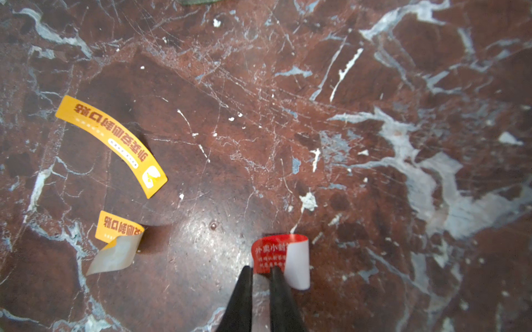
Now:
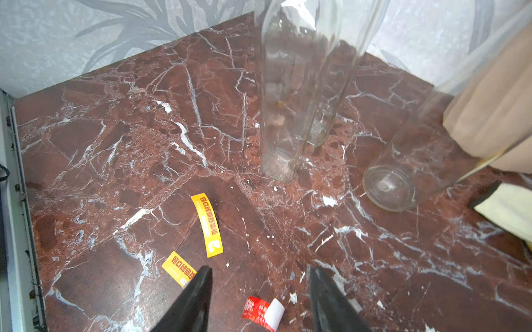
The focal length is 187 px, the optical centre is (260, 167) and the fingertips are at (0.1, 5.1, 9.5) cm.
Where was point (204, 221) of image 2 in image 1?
[119, 149]
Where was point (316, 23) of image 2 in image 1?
out of view
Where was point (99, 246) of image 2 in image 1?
[17, 243]
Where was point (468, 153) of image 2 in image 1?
out of view
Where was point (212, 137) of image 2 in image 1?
out of view
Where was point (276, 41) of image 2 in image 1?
out of view
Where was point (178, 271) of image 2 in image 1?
[117, 235]
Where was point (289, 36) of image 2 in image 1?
out of view
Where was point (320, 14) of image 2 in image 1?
out of view
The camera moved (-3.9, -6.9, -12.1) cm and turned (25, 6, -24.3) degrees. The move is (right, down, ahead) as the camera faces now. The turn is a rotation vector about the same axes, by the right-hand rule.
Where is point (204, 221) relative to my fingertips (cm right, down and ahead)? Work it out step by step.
Same point in image 1: (119, 149)
Lens distortion: small
With the camera's turn undone = (119, 149) rotated by (-25, -6, 24.3) degrees = (93, 165)
Disparity in x = 93 − 204 = -111 px
Pixels from centre = 93 − 260 = -167 px
Depth = (focal length × move right − pixels from centre × move ahead) / disparity = (187 × (-3.9) − (-167) × (-12.1)) / (-111) = (-729.3 − 2020.7) / (-111) = -2750 / (-111) = 24.8 cm
Right of the camera ≈ -7.4 cm
Down from the camera ≈ 6.7 cm
Offset = (right, down, depth) − fingertips = (-7.4, 6.7, 24.8) − (0.1, 5.1, 9.5) = (-7.5, 1.6, 15.3) cm
Is that point where the fingertips would close? no
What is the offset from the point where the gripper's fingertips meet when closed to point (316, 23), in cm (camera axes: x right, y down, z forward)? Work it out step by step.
Same point in image 1: out of view, so can't triangulate
Estimated depth ≈ 12.7 cm
Right of the camera ≈ 3.8 cm
Down from the camera ≈ -9.1 cm
Offset = (right, down, depth) − fingertips = (3.8, -9.1, 12.7) − (0.1, 5.1, 9.5) = (3.7, -14.2, 3.2) cm
Is that point where the fingertips would close? no
